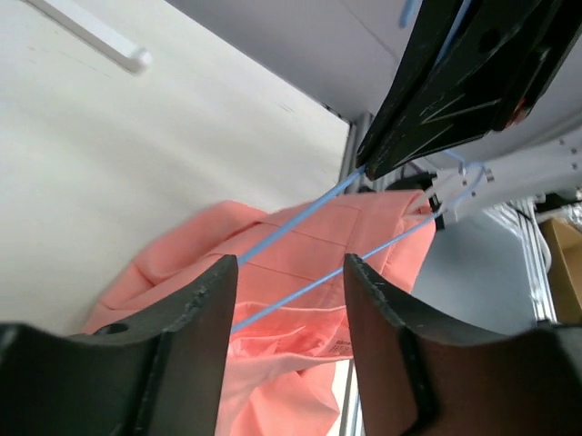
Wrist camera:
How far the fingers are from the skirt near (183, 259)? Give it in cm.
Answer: 28.1 cm
